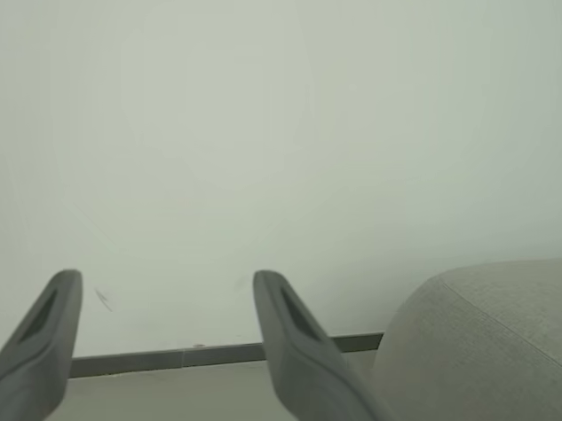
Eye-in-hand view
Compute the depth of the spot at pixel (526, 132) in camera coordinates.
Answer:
99.3 cm from the camera.
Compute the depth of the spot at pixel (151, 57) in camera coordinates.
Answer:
67.4 cm from the camera.
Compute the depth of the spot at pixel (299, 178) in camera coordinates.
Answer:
84.3 cm from the camera.
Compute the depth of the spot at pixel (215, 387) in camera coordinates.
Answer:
85.8 cm from the camera.
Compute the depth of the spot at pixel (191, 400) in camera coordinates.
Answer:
80.9 cm from the camera.
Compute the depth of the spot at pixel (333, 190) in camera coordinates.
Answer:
87.9 cm from the camera.
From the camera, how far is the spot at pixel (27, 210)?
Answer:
About 66.3 cm.
